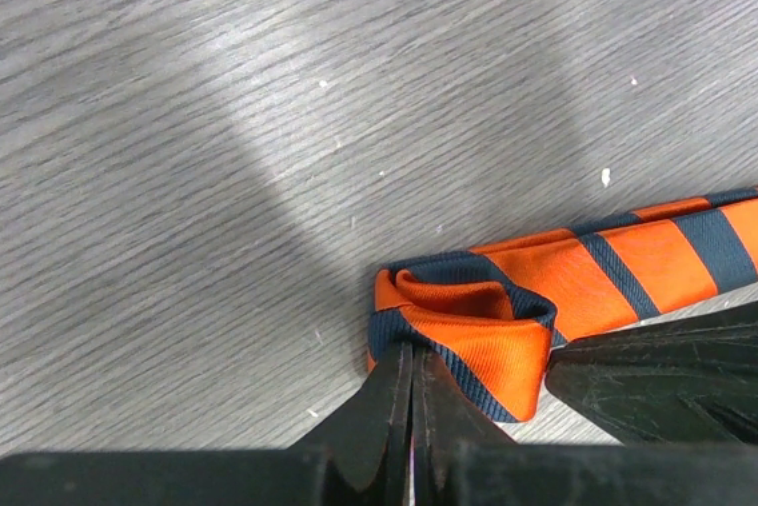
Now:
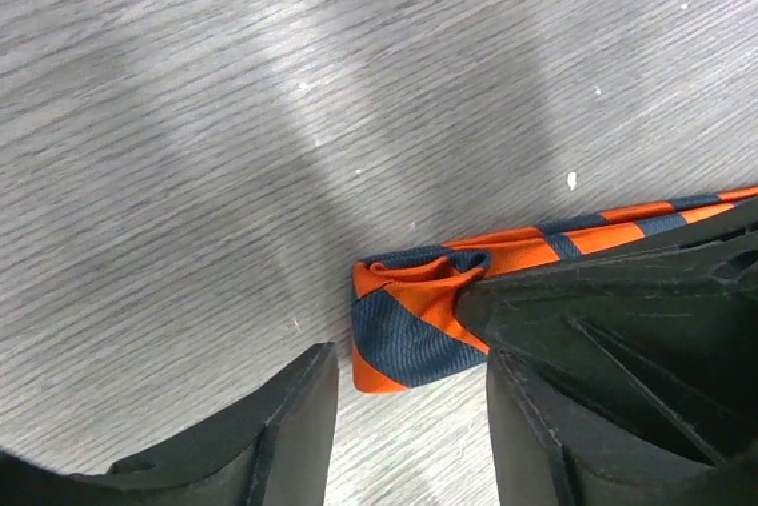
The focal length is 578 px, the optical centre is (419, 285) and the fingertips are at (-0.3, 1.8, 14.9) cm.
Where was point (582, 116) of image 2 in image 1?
[617, 109]
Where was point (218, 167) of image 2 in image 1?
[233, 173]
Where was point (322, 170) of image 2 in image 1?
[344, 173]
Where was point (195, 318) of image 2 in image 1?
[212, 333]
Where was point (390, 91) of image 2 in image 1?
[415, 87]
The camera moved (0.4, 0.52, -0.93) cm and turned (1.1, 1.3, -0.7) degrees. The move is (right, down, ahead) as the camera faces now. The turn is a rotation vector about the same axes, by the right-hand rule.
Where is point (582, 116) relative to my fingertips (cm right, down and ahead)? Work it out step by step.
In image 1: (617, 109)
Lens distortion: small
With the camera's turn undone = (617, 109) rotated by (-1.1, -1.3, 0.7) degrees = (603, 125)
Parallax in x = 603 - 582 = 21 px
Pixels from centre = 603 - 419 = 184 px
Depth = (focal length * move right - pixels from centre * move ahead) / parallax = (578 * 0.4 - 184 * (-0.93)) / 21 = (231.2 - (-171.12)) / 21 = 402.32 / 21 = 19.2 cm
Right of the camera = (x - centre x) * depth / focal length = (582 - 419) * 19.2 / 578 = 5.4 cm
Down from the camera = (y - centre y) * depth / focal length = (116 - 285) * 19.2 / 578 = -5.6 cm
Offset = (right, down, depth) - fingertips = (5.4, -5.6, 19.2) - (-0.3, 1.8, 14.9) = (5.7, -7.4, 4.3) cm
Between the fingers? no
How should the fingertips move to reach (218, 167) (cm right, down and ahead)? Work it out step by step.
In image 1: (233, 173)
Lens distortion: small
With the camera's turn undone = (233, 173) rotated by (-1.1, -1.3, 0.7) degrees = (220, 181)
Parallax in y = 181 - 167 = 14 px
Pixels from centre = 181 - 285 = -104 px
Depth = (focal length * move down - pixels from centre * move ahead) / parallax = (578 * 0.52 - (-104) * (-0.93)) / 14 = (300.56 - 96.72) / 14 = 203.84 / 14 = 14.6 cm
Right of the camera = (x - centre x) * depth / focal length = (218 - 419) * 14.6 / 578 = -5.1 cm
Down from the camera = (y - centre y) * depth / focal length = (167 - 285) * 14.6 / 578 = -3.0 cm
Offset = (right, down, depth) - fingertips = (-5.1, -3.0, 14.6) - (-0.3, 1.8, 14.9) = (-4.8, -4.8, -0.3) cm
Between the fingers? no
